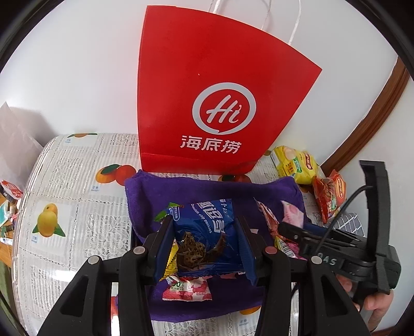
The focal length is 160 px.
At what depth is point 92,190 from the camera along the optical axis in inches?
9.22

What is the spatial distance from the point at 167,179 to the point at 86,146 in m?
0.221

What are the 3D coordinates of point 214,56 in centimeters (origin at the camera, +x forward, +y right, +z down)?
(12.8, 1.0, -12.8)

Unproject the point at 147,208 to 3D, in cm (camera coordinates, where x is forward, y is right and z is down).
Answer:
(23.2, -8.7, 4.4)

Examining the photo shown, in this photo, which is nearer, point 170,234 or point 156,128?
point 170,234

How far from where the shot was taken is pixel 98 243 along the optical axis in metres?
0.189

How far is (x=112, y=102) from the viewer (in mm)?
260

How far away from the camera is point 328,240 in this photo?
117 millimetres

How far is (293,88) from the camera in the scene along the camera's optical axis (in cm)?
16.3

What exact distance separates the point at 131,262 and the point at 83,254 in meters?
0.197

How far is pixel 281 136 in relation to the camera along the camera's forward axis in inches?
15.91

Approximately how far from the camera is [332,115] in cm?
33.8

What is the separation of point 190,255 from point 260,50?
0.671 ft

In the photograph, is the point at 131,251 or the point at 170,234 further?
the point at 170,234

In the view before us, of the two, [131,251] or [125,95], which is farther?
[125,95]

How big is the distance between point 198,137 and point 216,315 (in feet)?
0.819

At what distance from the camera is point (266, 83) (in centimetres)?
15.8
